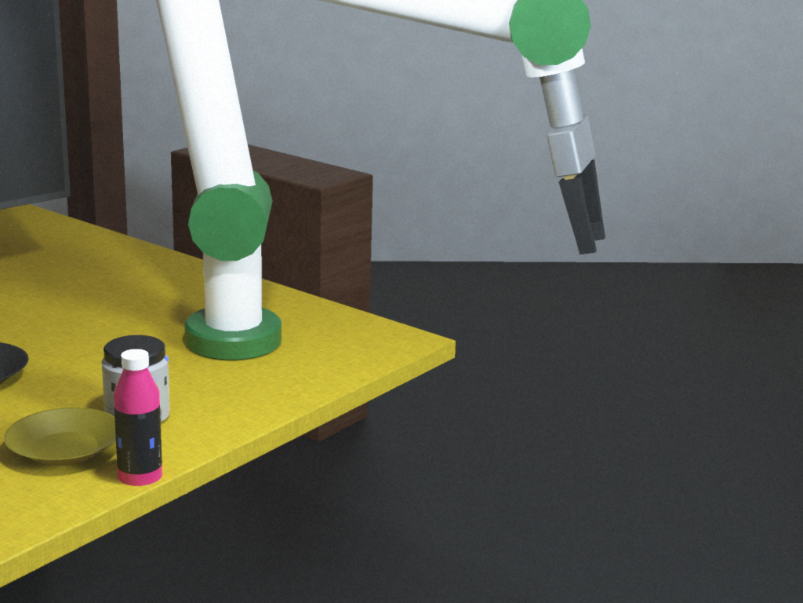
<question>From where this photo was taken, how far away is the spot at (5,191)?
(A) 2.87 m
(B) 1.99 m</question>
<answer>B</answer>
<question>Say the depth of the bottle located at (137,422).
(A) 9.01 m
(B) 2.72 m
(C) 1.49 m
(D) 4.95 m</question>
<answer>C</answer>
<question>i need the depth for the plate located at (62,435)
(A) 3.29 m
(B) 6.67 m
(C) 1.63 m
(D) 0.80 m</question>
<answer>C</answer>
<question>What's the depth to the spot at (204,0)?
(A) 0.58 m
(B) 1.72 m
(C) 1.00 m
(D) 2.97 m</question>
<answer>B</answer>
<question>Estimate the distance from the camera to the spot at (27,226).
(A) 2.40 m
(B) 5.22 m</question>
<answer>A</answer>
<question>the spot at (675,153) or the spot at (119,434) nearer to camera
(A) the spot at (675,153)
(B) the spot at (119,434)</question>
<answer>B</answer>
<question>How far is the bottle located at (137,422) from the plate located at (62,435)?
(A) 0.73 m
(B) 0.29 m
(C) 0.46 m
(D) 0.18 m</question>
<answer>D</answer>
<question>Tell me the distance from the viewpoint to the spot at (326,546).
(A) 2.88 m
(B) 8.79 m
(C) 5.04 m</question>
<answer>A</answer>
